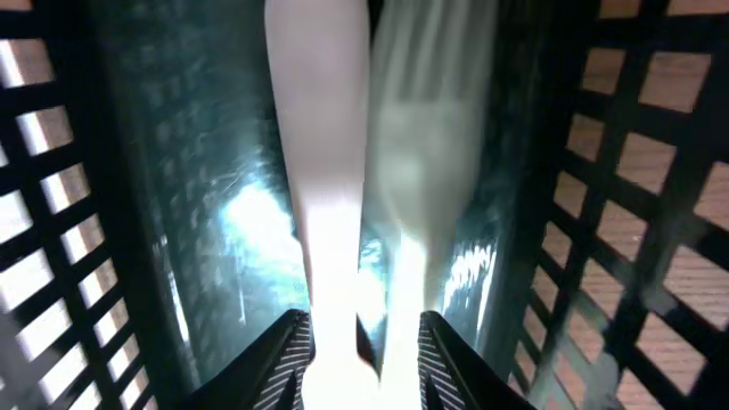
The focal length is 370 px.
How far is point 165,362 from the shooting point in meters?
0.12

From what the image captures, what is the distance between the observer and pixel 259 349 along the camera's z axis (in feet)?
0.24

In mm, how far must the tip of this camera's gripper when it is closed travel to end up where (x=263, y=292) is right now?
36

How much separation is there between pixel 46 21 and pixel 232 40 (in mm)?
36

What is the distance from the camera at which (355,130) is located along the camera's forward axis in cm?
8.3

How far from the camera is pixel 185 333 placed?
120 mm

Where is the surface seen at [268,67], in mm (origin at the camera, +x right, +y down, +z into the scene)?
(-22, -32, 87)

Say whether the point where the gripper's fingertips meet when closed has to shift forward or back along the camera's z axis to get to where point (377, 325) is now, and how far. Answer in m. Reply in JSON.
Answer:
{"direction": "forward", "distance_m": 0.021}

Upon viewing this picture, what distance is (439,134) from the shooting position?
0.09 meters

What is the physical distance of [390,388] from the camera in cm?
12.4

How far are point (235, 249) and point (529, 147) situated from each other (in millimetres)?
85

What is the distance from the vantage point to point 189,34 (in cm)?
8.5

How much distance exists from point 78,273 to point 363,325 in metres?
0.08

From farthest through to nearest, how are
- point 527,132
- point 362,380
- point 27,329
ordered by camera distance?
point 362,380 > point 527,132 > point 27,329

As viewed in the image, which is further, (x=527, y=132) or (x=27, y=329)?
(x=527, y=132)

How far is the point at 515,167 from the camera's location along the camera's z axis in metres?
0.10

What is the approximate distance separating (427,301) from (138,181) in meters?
0.09

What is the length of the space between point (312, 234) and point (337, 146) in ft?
0.07

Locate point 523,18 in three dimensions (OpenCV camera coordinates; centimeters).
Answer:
(3.6, -4.1, 8.2)

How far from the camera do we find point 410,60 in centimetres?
8.6

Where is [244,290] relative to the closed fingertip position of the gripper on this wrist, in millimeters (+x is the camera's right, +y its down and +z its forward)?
(-36, -8, 19)

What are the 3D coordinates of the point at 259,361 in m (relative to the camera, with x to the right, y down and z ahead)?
(-0.019, 0.029, 0.067)

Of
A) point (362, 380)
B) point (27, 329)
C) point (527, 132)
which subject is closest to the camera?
point (27, 329)

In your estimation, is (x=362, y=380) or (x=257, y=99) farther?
(x=362, y=380)

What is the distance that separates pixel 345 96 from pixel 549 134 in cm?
5.0

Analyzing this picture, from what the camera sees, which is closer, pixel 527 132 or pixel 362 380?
pixel 527 132

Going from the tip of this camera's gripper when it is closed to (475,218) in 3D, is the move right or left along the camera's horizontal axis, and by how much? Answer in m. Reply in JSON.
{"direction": "right", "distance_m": 0.032}
